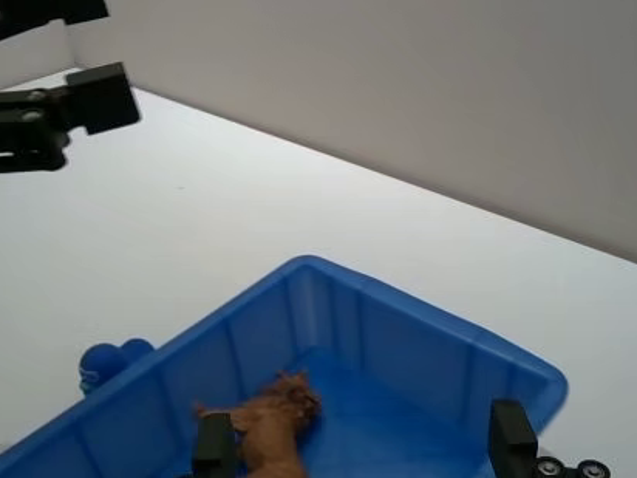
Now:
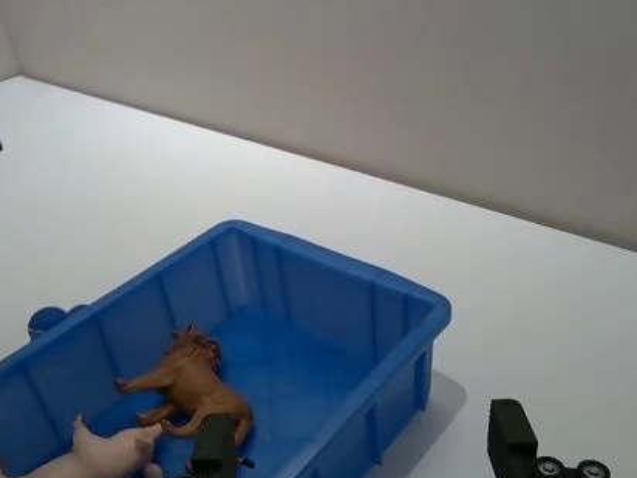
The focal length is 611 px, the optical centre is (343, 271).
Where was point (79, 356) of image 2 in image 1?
[137, 412]
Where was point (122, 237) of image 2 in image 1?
[179, 255]
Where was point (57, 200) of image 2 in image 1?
[111, 208]
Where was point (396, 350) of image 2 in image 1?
hidden
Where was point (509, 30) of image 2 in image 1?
[626, 48]
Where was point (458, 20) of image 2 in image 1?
[565, 34]
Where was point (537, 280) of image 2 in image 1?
out of view
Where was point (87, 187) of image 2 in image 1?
[142, 195]
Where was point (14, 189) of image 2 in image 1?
[67, 193]
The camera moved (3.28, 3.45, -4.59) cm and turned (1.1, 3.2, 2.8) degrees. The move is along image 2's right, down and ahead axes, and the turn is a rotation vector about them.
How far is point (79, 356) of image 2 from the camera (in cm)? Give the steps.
Same point in image 1: (137, 412)
Lens distortion: small
Without the rotation = (137, 412) rotated by (-1.1, -3.2, -2.8) degrees = (105, 438)
Disparity in y = 438 - 356 = 82 px
Pixels from centre = 438 - 271 = 167 px
Depth = (focal length * move down - pixels from centre * move ahead) / disparity = (611 * 3.45 - 167 * (-4.59)) / 82 = (2107.95 - (-766.53)) / 82 = 2874.48 / 82 = 35.1 cm
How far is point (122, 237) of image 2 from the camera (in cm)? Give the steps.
Same point in image 1: (179, 255)
Lens distortion: small
Without the rotation = (179, 255) rotated by (-1.1, -3.2, -2.8) degrees = (142, 276)
Disparity in y = 276 - 237 = 39 px
Pixels from centre = 276 - 271 = 5 px
Depth = (focal length * move down - pixels from centre * move ahead) / disparity = (611 * 3.45 - 5 * (-4.59)) / 39 = (2107.95 - (-22.95)) / 39 = 2130.9 / 39 = 54.6 cm
